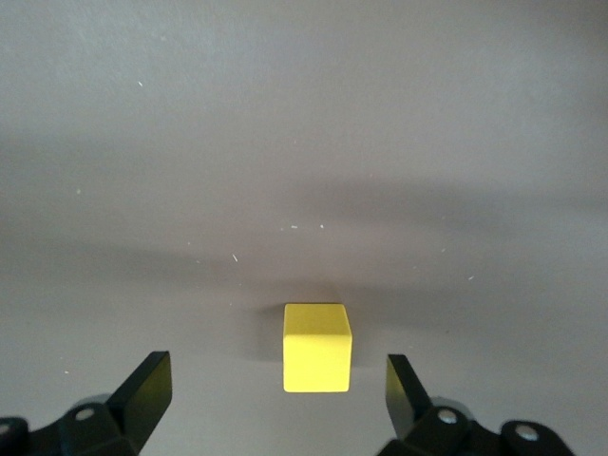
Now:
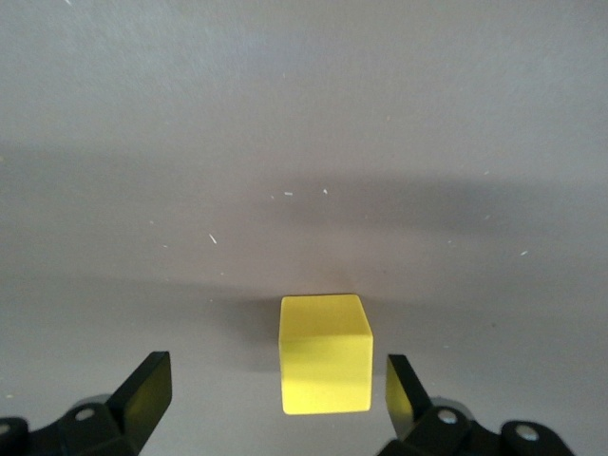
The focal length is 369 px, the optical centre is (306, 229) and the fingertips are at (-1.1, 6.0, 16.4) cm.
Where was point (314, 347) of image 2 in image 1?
[309, 343]
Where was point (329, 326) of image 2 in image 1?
[320, 327]
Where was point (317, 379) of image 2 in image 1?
[310, 366]
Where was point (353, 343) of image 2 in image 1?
[338, 341]
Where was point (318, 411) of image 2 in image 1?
[310, 391]
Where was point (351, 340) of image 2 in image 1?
[336, 339]
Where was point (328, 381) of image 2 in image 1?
[318, 368]
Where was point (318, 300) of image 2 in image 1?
[313, 307]
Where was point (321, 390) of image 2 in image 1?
[313, 376]
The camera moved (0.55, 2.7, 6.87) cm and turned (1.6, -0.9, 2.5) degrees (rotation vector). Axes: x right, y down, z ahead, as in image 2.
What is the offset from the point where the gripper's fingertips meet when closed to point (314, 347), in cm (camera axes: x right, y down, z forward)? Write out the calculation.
Same point in image 1: (309, 343)
Lens distortion: small
Corrected for the turn = (309, 343) rotated by (-1.6, 0.9, -2.5) degrees = (320, 354)
Parallax in y = 354 - 347 = 7 px, too small to triangulate
Estimated depth: about 19.1 cm
Right of the camera = (x - centre x) * depth / focal length = (314 - 306) * 19.1 / 369 = 0.4 cm
Down from the camera = (y - centre y) * depth / focal length = (347 - 229) * 19.1 / 369 = 6.1 cm
From the fingertips = (right, down, depth) - fingertips = (0.4, 6.1, 19.1) - (-1.1, 6.0, 16.4) = (1.5, 0.1, 2.7) cm
Between the fingers? no
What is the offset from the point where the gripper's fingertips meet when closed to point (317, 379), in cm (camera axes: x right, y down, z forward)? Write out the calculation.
Same point in image 1: (310, 366)
Lens distortion: small
Corrected for the turn = (310, 366) rotated by (-1.6, 0.9, -2.5) degrees = (322, 377)
Parallax in x = 322 - 317 = 5 px, too small to triangulate
Estimated depth: about 19.5 cm
Right of the camera = (x - centre x) * depth / focal length = (317 - 306) * 19.5 / 369 = 0.6 cm
Down from the camera = (y - centre y) * depth / focal length = (379 - 229) * 19.5 / 369 = 7.9 cm
From the fingertips = (right, down, depth) - fingertips = (0.6, 7.9, 19.5) - (-1.1, 6.0, 16.4) = (1.7, 1.9, 3.1) cm
Between the fingers? no
